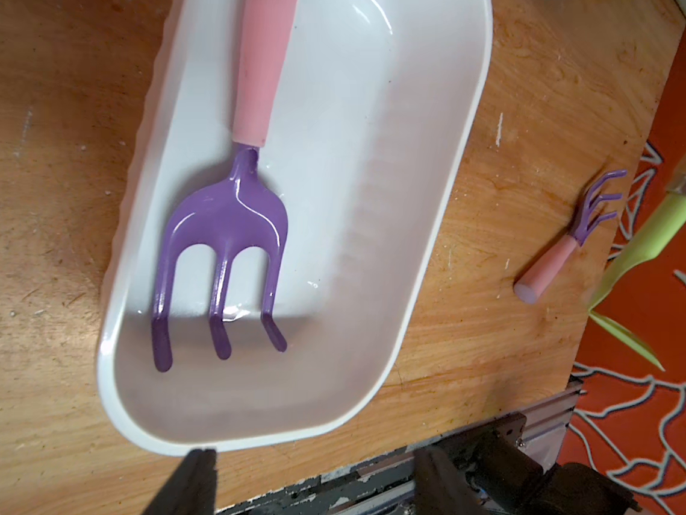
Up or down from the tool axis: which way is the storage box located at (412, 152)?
Up
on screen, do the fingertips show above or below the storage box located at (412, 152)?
Below
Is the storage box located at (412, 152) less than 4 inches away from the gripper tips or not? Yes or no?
No
